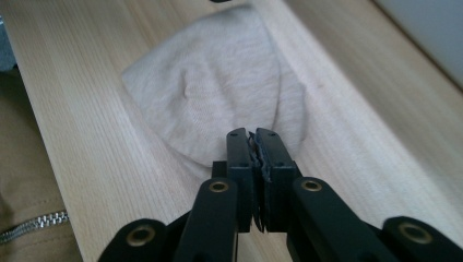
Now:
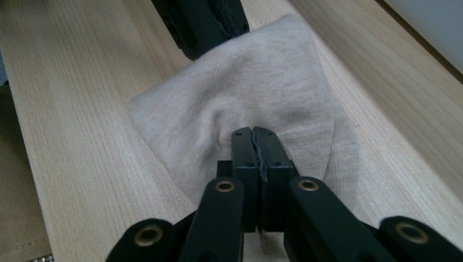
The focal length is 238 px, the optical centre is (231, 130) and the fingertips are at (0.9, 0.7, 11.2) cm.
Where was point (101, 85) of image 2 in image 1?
[96, 58]
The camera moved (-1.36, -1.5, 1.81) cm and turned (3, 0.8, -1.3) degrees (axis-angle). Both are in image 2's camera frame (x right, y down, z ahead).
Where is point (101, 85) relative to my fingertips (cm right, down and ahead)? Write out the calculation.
Match in image 1: (96, 58)
Lens distortion: small
Without the rotation = (96, 58) rotated by (-3, -0.8, 1.3) degrees = (95, 68)
Shift in y = 68 - 85 = -17 px
Pixels from centre = 68 - 130 = -62 px
Depth = (focal length · move down - pixels from centre · move ahead) / shift = (238 · (-1.5) - (-62) · 1.81) / (-17) = (-357 - (-112.22)) / (-17) = -244.78 / (-17) = 14.4 cm
Right of the camera = (x - centre x) · depth / focal length = (101 - 231) · 14.4 / 238 = -7.9 cm
Down from the camera = (y - centre y) · depth / focal length = (85 - 130) · 14.4 / 238 = -2.7 cm
Offset = (right, down, depth) - fingertips = (-7.9, -2.7, 14.4) - (0.9, 0.7, 11.2) = (-8.8, -3.4, 3.2) cm
If I closed now, would that point be between the fingertips? no
